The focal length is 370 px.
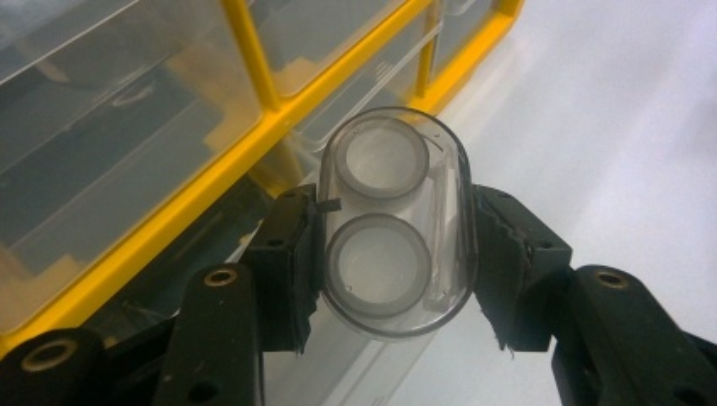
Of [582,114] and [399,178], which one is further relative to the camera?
[582,114]

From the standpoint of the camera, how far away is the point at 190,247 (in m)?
0.252

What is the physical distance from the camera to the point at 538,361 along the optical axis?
0.707 feet

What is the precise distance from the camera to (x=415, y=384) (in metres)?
0.213

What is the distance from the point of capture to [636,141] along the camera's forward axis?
279 mm

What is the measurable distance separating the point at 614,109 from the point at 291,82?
0.276 m

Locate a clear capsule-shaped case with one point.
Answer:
[394,224]

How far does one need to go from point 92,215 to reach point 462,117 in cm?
25.8

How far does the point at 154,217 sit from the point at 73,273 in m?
0.029

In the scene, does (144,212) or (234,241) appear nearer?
(144,212)

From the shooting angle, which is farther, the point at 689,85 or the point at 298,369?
the point at 689,85

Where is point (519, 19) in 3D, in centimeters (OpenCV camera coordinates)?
(15.2, -17.4, 34.4)

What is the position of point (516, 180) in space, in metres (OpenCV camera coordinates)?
(0.116, -0.017, 0.269)

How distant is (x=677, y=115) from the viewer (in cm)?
28.8

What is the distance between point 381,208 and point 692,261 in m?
0.263

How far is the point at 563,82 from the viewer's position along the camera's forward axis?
12.14 inches

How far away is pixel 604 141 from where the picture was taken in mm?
280

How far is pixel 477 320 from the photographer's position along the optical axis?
0.227m
